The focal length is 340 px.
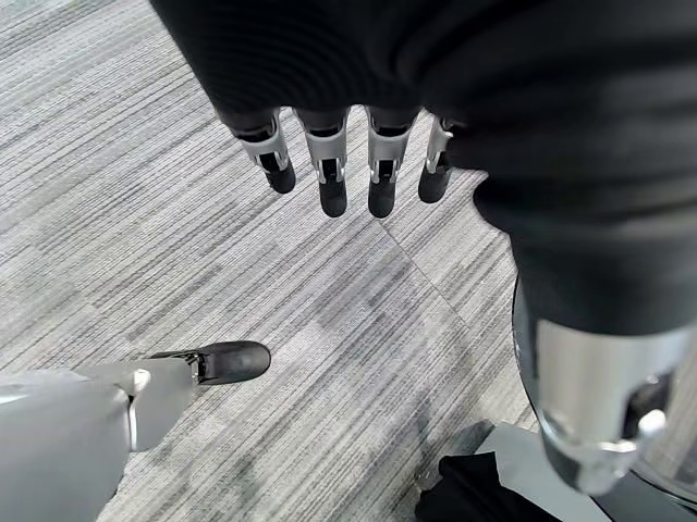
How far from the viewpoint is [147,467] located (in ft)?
1.51

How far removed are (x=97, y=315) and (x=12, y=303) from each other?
99mm

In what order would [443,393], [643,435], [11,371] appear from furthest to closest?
[443,393], [11,371], [643,435]

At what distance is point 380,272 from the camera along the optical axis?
0.58 m

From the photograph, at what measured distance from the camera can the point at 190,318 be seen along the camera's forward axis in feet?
1.61

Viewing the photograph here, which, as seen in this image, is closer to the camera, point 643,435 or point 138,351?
point 643,435

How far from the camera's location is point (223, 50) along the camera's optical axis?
0.201ft

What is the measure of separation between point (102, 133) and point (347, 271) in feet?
1.35

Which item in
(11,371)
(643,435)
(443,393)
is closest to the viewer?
(643,435)

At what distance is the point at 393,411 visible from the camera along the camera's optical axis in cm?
56.5

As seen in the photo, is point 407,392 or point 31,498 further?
point 407,392

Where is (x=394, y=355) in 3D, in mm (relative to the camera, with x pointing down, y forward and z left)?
(126, 576, -66)

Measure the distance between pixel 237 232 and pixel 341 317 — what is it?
21.1 centimetres

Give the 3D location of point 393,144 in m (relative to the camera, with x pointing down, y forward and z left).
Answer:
(-0.050, 0.123, -0.014)

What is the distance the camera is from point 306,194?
562 millimetres

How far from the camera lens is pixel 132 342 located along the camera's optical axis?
18.53 inches

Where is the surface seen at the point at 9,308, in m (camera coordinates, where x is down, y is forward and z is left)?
(0.035, 0.435, 0.450)

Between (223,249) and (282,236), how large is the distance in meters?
0.09

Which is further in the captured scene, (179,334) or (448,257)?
(448,257)

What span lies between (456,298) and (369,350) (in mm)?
194

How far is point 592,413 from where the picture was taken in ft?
0.28

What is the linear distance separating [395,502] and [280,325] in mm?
344

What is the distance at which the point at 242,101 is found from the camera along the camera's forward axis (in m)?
0.08
